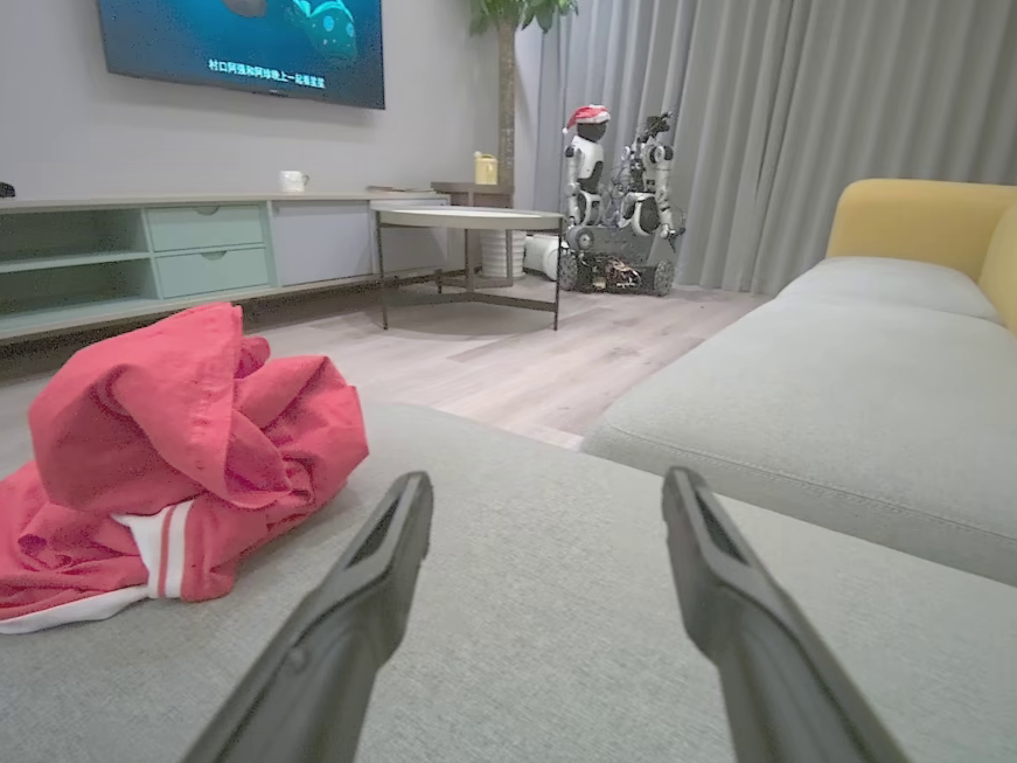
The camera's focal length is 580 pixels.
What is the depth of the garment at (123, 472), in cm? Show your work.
Physical size ~ 14.0 cm
Endpoints: (46, 387), (230, 589)
Apparent size = sqrt((230 - 46)**2 + (589 - 387)**2) = 273 px
Distance from the camera = focal length * physical size / apparent size = 580 * 14.0 / 273 = 29.7 cm
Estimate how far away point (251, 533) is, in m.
0.324
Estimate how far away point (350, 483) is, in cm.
43.5
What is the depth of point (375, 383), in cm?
175.5
